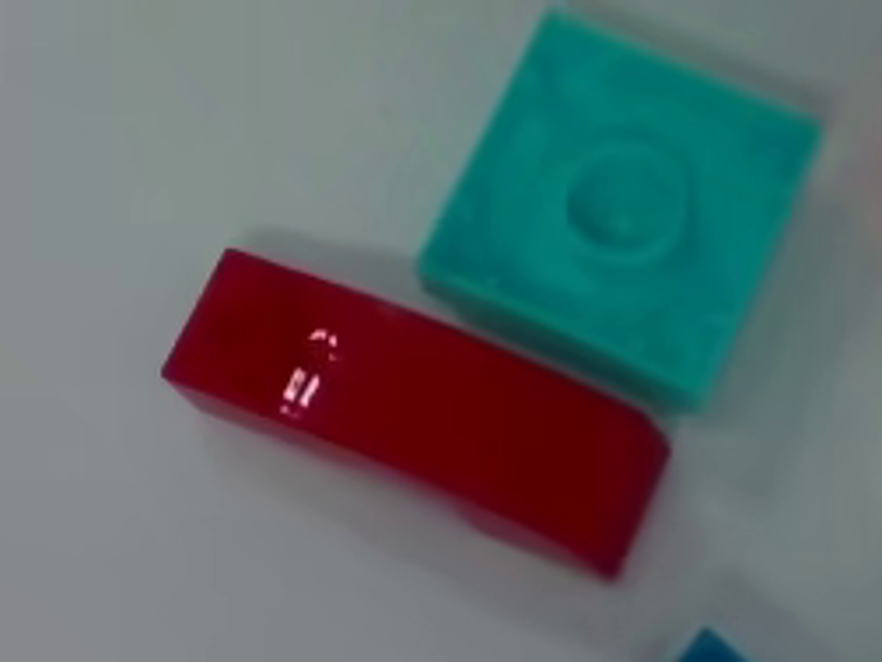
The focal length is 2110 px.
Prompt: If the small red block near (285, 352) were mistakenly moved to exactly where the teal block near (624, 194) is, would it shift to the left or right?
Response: right

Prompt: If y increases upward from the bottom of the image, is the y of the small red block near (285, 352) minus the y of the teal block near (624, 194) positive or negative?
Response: negative

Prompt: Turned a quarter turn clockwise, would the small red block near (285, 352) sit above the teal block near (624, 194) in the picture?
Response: yes

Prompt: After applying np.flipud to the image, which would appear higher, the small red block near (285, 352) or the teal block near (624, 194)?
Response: the small red block

